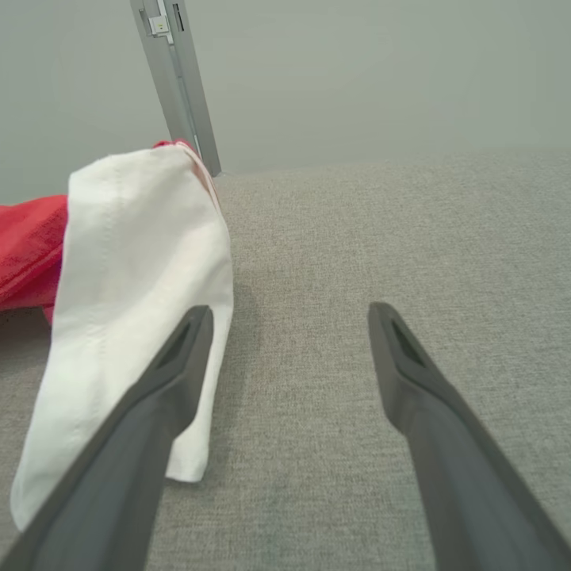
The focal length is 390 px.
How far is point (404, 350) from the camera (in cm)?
9.0
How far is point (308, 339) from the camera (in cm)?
20.4
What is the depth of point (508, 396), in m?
0.170
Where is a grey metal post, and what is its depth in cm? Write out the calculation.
Position in the image: (174, 79)
Opposite edges: (156, 92), (201, 81)
Size in the image = √((201 - 156)² + (92 - 81)²) = 46 px
Real size ≈ 7.4 cm
Depth = focal length · real size / size in the image = 390 · 7.4 / 46 = 62.7 cm
